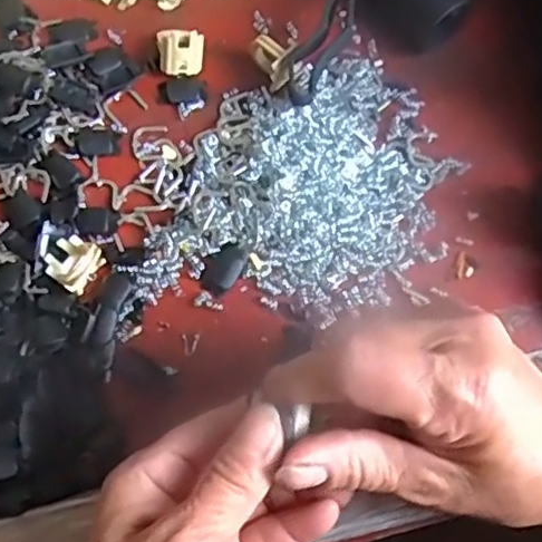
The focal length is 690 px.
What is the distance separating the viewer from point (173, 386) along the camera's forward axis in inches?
11.90

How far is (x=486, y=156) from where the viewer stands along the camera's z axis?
0.340 metres

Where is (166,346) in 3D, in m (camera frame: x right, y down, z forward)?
(-0.047, 0.034, 0.307)

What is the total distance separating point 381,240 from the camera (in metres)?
0.323

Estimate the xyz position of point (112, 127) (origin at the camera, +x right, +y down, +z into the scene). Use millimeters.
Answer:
(-79, -71, 342)

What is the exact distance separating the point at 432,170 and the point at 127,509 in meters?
0.214

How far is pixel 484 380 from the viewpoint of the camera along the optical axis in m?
0.199

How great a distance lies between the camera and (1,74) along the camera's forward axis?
343 mm

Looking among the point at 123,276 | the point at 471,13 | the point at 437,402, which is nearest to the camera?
the point at 437,402

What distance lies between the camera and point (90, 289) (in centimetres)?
31.1

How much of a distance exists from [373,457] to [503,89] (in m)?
0.212

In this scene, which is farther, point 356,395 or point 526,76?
point 526,76

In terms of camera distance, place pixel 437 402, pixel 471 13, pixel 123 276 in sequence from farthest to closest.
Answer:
pixel 471 13 → pixel 123 276 → pixel 437 402

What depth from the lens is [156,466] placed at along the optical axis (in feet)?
0.738

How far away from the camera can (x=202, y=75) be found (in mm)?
353

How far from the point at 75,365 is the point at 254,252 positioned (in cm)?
9.4

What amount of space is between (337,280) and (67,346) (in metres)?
0.124

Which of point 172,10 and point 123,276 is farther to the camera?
point 172,10

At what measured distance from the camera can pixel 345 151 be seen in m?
0.332

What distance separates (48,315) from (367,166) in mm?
162

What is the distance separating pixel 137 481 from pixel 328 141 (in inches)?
7.24

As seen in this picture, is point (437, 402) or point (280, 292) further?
point (280, 292)

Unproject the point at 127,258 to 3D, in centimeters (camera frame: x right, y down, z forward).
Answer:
(-6.6, -0.6, 31.7)
